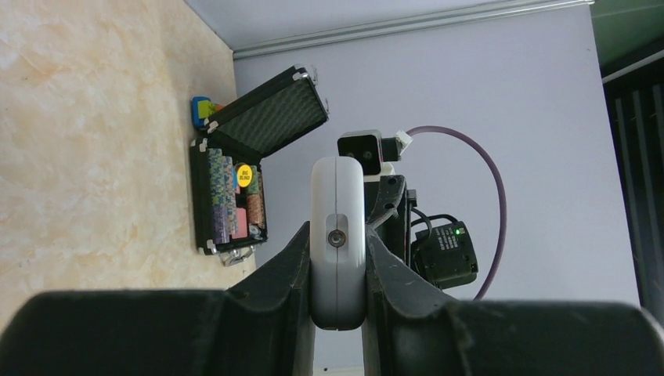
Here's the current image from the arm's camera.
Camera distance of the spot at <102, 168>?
It's roughly 40 cm from the lens.

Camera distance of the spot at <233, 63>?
It's roughly 92 cm from the lens.

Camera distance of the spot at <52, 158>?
It's roughly 34 cm from the lens.

